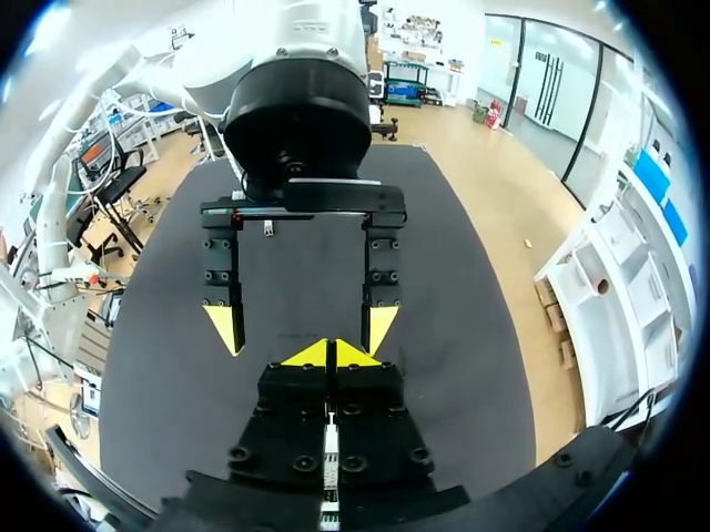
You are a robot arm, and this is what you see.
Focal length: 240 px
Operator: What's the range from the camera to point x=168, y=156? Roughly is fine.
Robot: Approx. 249 cm.
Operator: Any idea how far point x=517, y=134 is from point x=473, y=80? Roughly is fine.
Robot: Approx. 136 cm.
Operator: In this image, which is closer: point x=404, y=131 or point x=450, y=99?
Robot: Point x=404, y=131.
